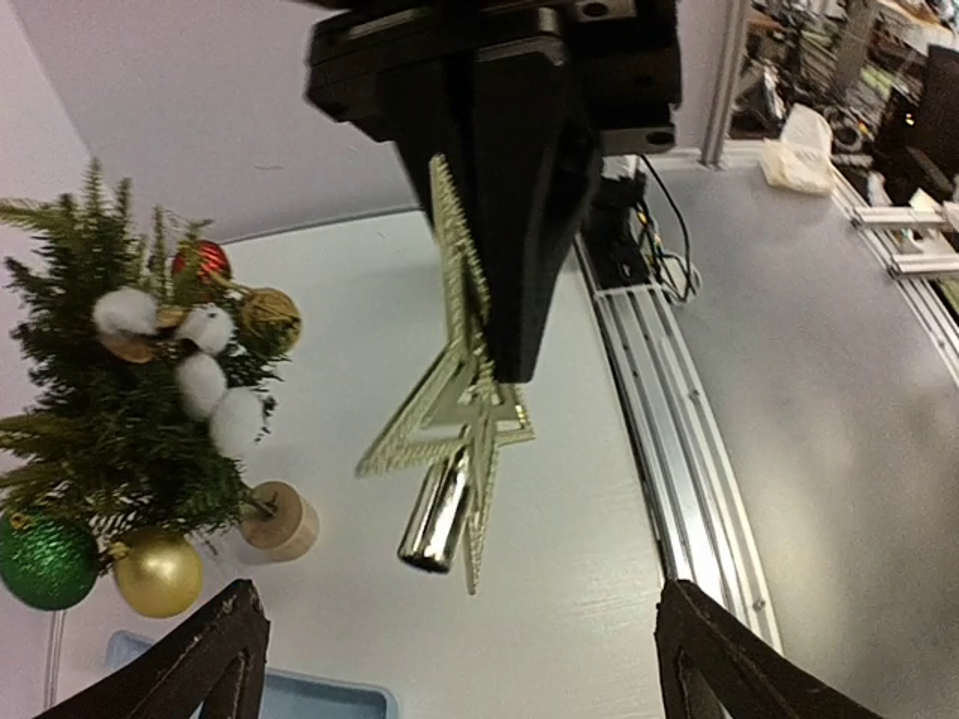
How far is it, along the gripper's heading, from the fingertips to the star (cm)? 3.0 cm
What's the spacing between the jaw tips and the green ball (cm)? 28.1 cm
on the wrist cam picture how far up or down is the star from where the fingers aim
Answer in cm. up by 3.4 cm
